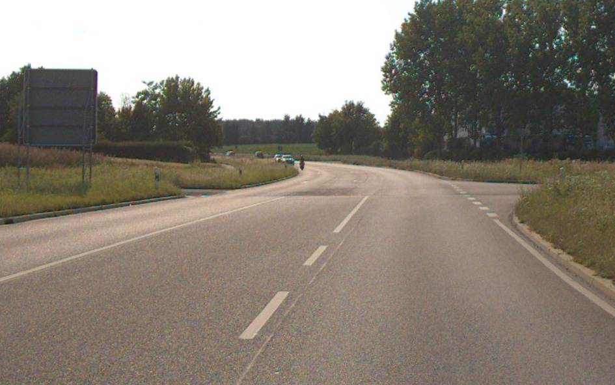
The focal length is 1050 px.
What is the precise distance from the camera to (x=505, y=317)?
10.0 m

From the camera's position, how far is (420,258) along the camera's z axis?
1585cm

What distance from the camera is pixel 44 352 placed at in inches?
327

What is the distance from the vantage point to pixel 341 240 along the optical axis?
19016 millimetres

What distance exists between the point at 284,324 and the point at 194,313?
3.44ft

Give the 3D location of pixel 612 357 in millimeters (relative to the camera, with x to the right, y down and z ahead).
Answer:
(2366, 1225, 8075)

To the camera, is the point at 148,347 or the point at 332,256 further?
the point at 332,256

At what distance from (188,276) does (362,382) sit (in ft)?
21.2

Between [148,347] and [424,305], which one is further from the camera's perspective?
[424,305]

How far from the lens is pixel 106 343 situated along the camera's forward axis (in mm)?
8720

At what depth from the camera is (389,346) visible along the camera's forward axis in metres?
8.65

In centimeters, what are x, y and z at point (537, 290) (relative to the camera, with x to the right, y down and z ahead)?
(268, 109, 1219)

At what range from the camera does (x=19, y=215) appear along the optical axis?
24467 millimetres

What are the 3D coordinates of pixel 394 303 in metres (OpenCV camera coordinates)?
(0.92, 1.12, 11.15)

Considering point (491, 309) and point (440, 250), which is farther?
point (440, 250)

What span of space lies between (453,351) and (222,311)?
2853 millimetres

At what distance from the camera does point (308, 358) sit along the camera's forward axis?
26.7 feet

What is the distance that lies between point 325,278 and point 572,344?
4972 mm

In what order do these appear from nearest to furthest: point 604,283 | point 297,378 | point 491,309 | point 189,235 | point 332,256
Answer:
point 297,378 → point 491,309 → point 604,283 → point 332,256 → point 189,235

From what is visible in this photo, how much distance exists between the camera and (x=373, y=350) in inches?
330

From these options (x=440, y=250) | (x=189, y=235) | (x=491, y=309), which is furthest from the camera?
(x=189, y=235)

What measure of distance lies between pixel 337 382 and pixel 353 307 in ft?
11.7

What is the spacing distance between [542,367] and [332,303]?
143 inches
